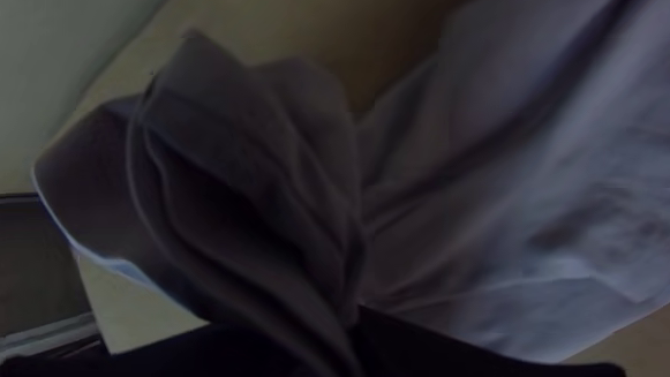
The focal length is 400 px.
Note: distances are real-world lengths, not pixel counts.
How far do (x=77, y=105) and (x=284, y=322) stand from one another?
45.6 centimetres

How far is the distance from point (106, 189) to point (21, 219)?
0.582 m

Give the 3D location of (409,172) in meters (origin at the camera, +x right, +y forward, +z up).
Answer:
(0.042, 0.224, 0.009)

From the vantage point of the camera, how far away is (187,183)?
8.8 cm

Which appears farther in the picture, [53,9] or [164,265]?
[53,9]

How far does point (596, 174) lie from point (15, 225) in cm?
70.4

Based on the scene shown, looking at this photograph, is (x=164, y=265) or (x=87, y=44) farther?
(x=87, y=44)

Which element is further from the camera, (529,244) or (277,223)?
(529,244)

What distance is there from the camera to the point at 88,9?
289 millimetres

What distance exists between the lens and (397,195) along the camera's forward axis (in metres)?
0.226

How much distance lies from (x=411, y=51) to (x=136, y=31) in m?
0.285

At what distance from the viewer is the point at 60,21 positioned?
0.918 ft

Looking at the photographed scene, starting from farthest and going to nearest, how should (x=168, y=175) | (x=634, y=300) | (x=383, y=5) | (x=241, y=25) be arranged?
(x=241, y=25)
(x=383, y=5)
(x=634, y=300)
(x=168, y=175)

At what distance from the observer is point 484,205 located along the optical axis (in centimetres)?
20.8

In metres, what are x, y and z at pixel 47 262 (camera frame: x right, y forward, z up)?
(-0.457, 0.509, -0.114)

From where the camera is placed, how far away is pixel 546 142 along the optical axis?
194 millimetres

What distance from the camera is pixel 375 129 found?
0.778 ft

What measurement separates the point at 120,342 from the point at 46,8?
13.94 inches

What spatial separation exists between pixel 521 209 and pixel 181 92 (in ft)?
0.602

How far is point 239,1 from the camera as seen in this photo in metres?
0.295

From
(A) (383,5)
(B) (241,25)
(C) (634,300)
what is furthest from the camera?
(B) (241,25)

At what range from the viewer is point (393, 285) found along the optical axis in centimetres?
22.7

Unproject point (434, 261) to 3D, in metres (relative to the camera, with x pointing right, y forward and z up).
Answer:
(0.056, 0.219, -0.041)
